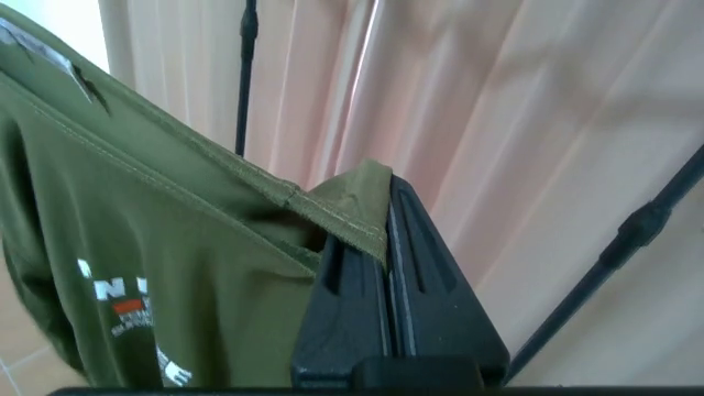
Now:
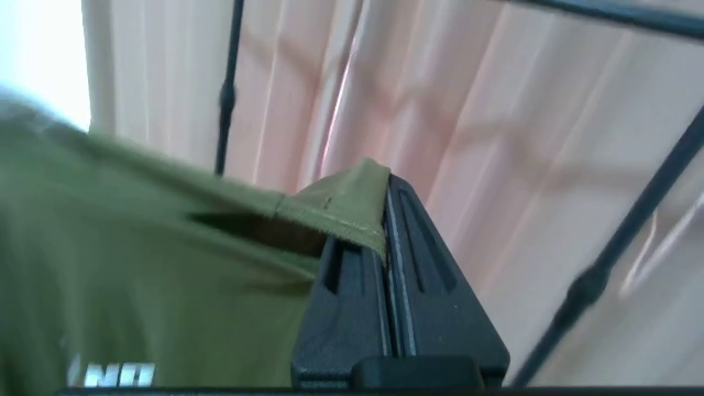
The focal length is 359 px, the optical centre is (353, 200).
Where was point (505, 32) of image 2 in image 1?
out of view
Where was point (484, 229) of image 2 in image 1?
[523, 169]
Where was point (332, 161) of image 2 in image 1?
[361, 100]
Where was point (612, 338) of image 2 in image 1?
[655, 282]
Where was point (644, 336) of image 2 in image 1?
[692, 280]
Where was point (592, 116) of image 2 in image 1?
[661, 36]
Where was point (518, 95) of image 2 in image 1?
[573, 16]
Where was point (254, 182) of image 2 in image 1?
[279, 126]
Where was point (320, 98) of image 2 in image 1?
[347, 32]
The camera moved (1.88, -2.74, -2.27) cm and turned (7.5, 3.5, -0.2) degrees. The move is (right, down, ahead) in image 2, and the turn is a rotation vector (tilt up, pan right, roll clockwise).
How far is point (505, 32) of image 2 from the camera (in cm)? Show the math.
In image 1: out of view, so can't triangulate
Depth ≈ 65.0 cm
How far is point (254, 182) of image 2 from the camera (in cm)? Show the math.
In image 1: (279, 126)
Lens distortion: small
Without the rotation = (279, 126) rotated by (-7.5, -3.5, 0.2) degrees = (258, 173)
Disparity in y = 173 - 182 = -9 px, too small to triangulate
Depth ≈ 114.1 cm
